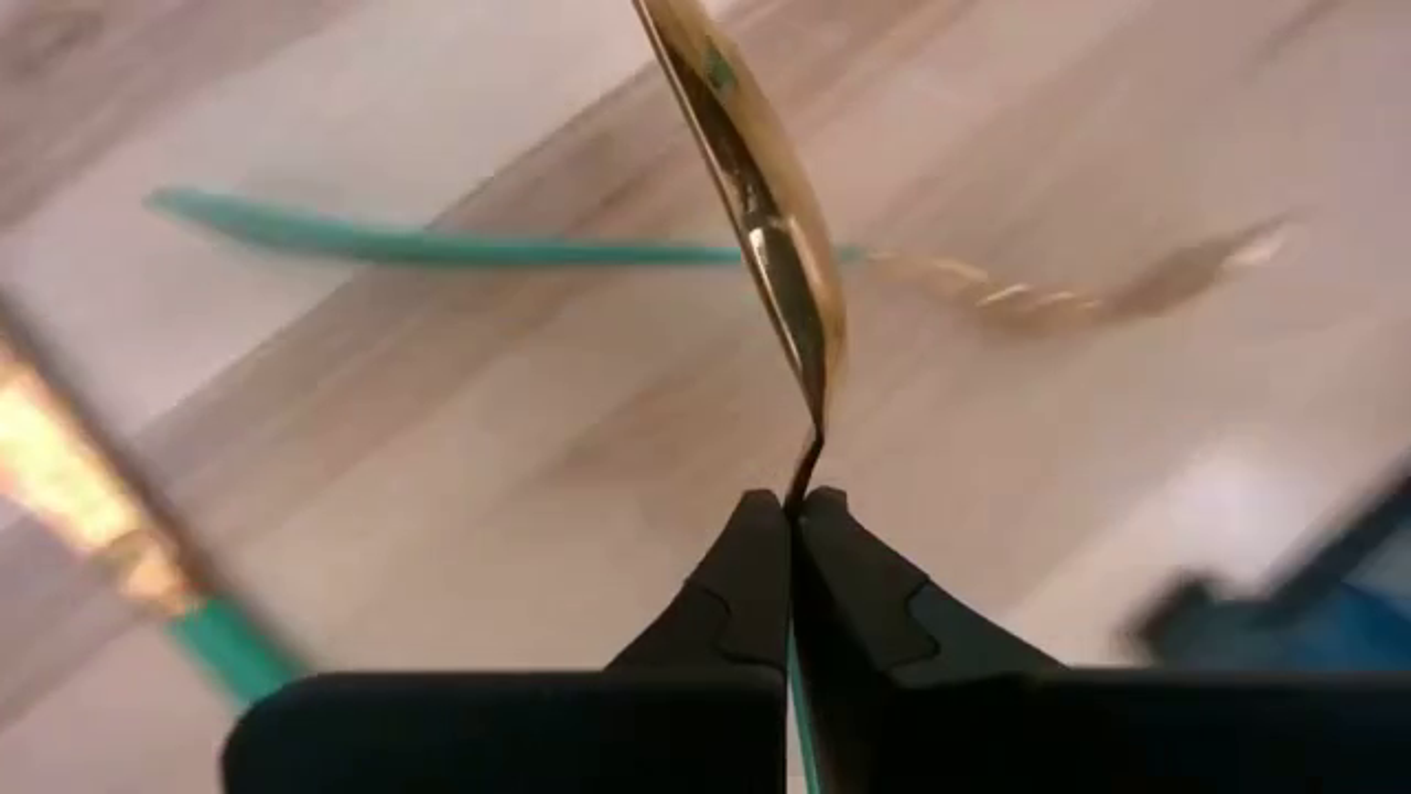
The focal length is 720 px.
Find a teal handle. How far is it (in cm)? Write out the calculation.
Pixel: (217, 636)
Opposite edges: (210, 671), (254, 629)
Span in pixels = sqrt((254 - 210)^2 + (671 - 629)^2) = 61 px
Physical span ≈ 1.1 cm
Depth = focal length * physical span / span in pixels = 720 * 1.1 / 61 = 13.0 cm
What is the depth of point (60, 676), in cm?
12.2
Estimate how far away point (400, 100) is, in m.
0.121
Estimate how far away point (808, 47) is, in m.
0.135
